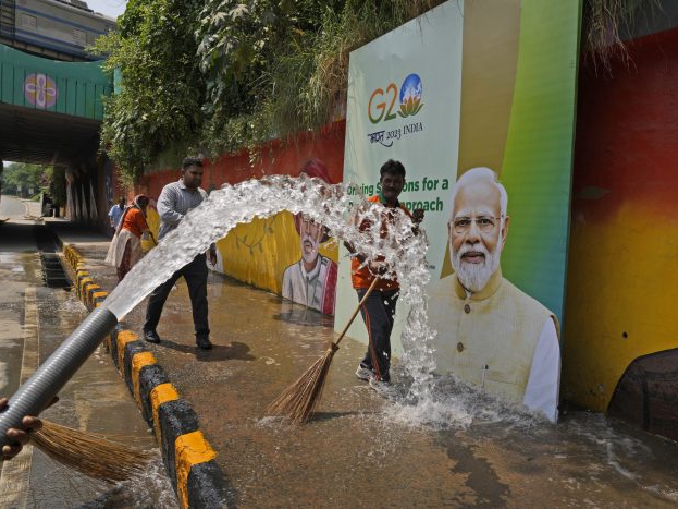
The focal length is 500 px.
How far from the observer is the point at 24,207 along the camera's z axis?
166ft

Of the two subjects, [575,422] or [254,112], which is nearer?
[575,422]

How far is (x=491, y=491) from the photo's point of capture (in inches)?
90.1

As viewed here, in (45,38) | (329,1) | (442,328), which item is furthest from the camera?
(45,38)

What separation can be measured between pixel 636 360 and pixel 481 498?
1438 millimetres

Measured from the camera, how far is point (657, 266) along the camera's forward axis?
9.50 feet

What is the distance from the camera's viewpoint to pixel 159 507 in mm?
2559

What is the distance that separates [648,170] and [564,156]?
1.67 feet

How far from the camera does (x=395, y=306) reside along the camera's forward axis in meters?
3.88

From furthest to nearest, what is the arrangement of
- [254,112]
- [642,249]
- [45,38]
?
1. [45,38]
2. [254,112]
3. [642,249]

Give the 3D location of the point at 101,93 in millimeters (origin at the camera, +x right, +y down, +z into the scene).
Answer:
(-7965, -5405, 16540)

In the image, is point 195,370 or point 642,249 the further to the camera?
point 195,370

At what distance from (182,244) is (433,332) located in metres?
1.94

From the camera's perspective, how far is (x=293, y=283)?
690 cm

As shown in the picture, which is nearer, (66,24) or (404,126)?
(404,126)

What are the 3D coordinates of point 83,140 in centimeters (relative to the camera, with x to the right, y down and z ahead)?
(-1133, -506, 2181)

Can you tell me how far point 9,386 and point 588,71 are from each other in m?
5.23

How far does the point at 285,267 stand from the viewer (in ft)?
23.4

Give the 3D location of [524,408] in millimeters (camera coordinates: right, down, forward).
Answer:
(1160, 963, 3139)

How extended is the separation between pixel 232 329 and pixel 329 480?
311 cm

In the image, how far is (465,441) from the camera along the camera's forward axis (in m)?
2.77

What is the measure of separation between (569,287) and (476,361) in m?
0.80

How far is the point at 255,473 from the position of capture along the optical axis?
2.40m
